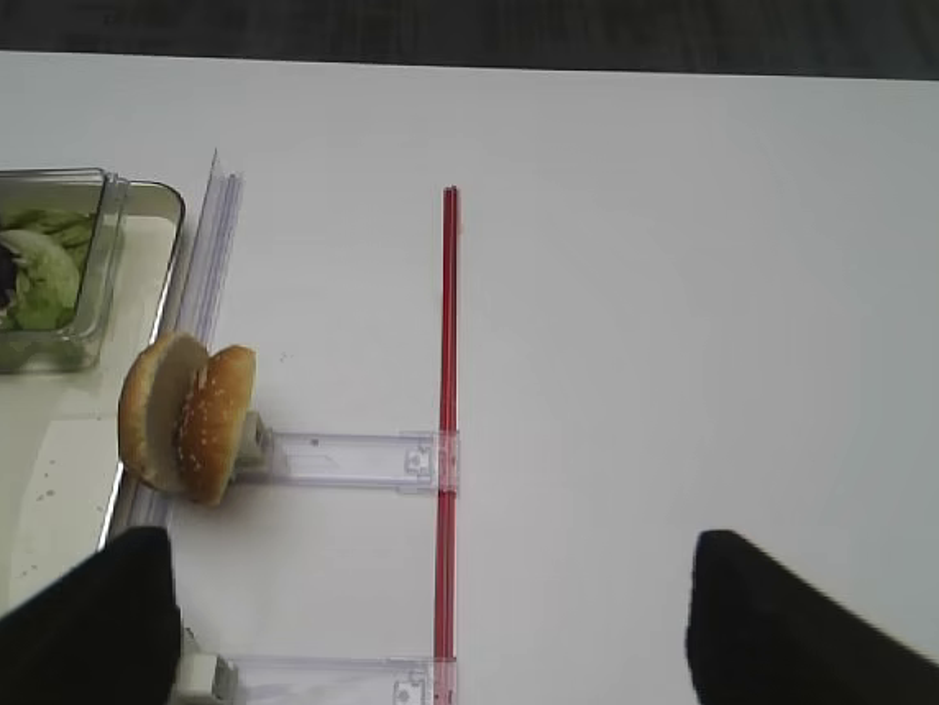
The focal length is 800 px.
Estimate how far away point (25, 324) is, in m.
0.503
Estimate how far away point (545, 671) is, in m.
0.425
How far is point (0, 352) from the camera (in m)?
0.495
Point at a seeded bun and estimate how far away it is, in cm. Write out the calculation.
Pixel: (220, 393)
Edge pixels: (193, 498), (229, 347)
Size in pixels = √((229 − 193)² + (498 − 347)²) = 155 px
True size ≈ 8.2 cm
Depth = focal length × true size ÷ size in pixels = 800 × 8.2 ÷ 155 = 42.3 cm
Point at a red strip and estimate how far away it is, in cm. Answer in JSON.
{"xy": [447, 497], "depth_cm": 47.5}
